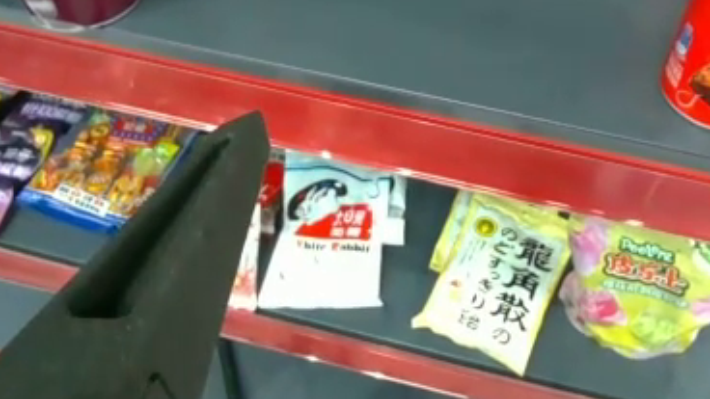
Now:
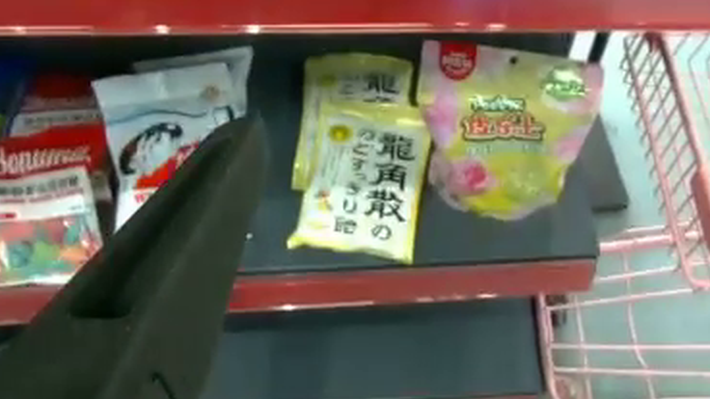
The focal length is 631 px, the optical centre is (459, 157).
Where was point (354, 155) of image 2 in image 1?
[493, 252]
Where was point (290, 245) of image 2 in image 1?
[413, 325]
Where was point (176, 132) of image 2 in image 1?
[341, 190]
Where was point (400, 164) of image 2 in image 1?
[535, 273]
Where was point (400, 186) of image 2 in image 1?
[530, 294]
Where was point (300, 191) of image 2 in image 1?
[435, 273]
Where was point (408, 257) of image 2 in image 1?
[521, 367]
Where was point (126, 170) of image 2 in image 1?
[292, 216]
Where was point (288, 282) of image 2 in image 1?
[403, 358]
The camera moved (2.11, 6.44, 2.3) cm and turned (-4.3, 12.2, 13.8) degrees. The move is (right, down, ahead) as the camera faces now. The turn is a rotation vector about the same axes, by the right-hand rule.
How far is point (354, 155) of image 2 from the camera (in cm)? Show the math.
Match in image 1: (493, 252)
Lens distortion: small
With the camera's turn undone = (493, 252) rotated by (4.3, -12.2, -13.8) degrees = (375, 210)
Shift in y = 210 - 155 = 55 px
Pixels from centre = 210 - 157 = 53 px
Depth = (focal length * move down - pixels from centre * move ahead) / shift = (631 * 6.44 - 53 * 2.3) / 55 = (4063.64 - 121.9) / 55 = 3941.74 / 55 = 71.7 cm
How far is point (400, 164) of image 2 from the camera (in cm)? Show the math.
Match in image 1: (535, 273)
Lens distortion: small
With the camera's turn undone = (535, 273) rotated by (4.3, -12.2, -13.8) degrees = (421, 219)
Shift in y = 219 - 164 = 55 px
Pixels from centre = 219 - 157 = 62 px
Depth = (focal length * move down - pixels from centre * move ahead) / shift = (631 * 6.44 - 62 * 2.3) / 55 = (4063.64 - 142.6) / 55 = 3921.04 / 55 = 71.3 cm
